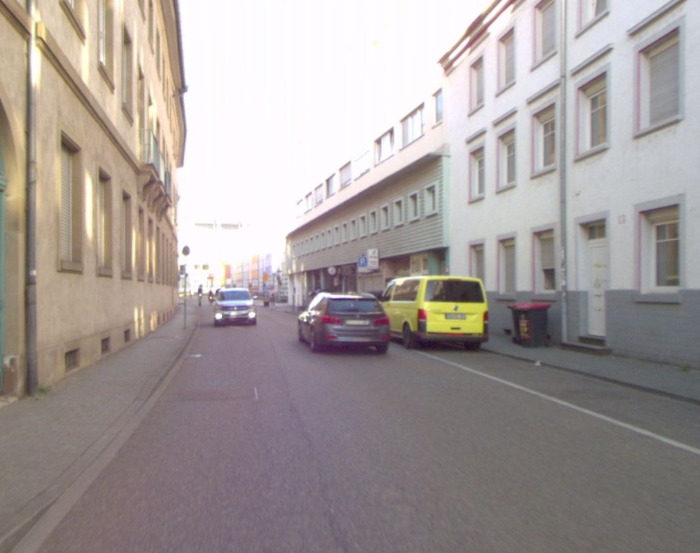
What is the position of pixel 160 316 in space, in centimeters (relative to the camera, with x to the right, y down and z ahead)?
(-757, 157, 2316)

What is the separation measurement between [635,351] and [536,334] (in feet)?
9.67

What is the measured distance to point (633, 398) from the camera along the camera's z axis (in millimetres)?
10517

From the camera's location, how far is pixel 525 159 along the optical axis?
58.3ft

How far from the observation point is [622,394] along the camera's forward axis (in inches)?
420

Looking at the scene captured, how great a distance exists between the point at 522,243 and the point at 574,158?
3.19 m

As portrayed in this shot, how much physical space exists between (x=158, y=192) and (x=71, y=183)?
979 cm

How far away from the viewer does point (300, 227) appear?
4897 centimetres

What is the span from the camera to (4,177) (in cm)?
737

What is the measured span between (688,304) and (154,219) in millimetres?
16073

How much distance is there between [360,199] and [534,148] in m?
17.3

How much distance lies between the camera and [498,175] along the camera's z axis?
19430 millimetres

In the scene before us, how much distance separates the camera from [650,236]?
12983 millimetres

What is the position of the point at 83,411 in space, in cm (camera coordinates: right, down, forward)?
(-356, 178, 762)

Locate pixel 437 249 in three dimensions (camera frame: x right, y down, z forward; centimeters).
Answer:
(304, -100, 2403)

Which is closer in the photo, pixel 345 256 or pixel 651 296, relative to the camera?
pixel 651 296

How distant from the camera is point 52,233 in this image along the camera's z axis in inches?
343

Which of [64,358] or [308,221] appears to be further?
[308,221]

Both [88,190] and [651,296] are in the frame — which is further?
[651,296]

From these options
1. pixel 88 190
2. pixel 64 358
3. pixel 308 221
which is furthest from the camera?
pixel 308 221

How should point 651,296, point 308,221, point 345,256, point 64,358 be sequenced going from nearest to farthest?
point 64,358 < point 651,296 < point 345,256 < point 308,221

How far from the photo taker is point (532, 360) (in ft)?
47.8

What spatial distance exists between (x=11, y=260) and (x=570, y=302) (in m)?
12.4
